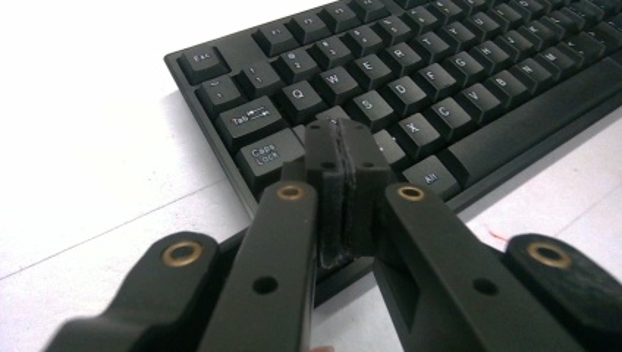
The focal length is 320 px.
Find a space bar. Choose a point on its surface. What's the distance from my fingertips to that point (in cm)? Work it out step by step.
Where the fingertips would meet: pixel (325, 162), depth ≈ 10.8 cm
Space bar: pixel (480, 153), depth ≈ 12.8 cm
Ahead = object depth − fingertip depth = 12.8 − 10.8 = 2.0 cm
Right of the fingertips ≈ 6.3 cm
Down from the fingertips ≈ -0.5 cm
Distance = √(ahead² + right² + down²) = √(2.0² + 6.3² + (-0.5)²) = 6.6 cm
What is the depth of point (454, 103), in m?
0.14
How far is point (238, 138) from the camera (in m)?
0.12
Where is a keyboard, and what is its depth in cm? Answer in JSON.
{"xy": [474, 79], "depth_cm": 15.1}
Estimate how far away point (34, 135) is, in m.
0.14
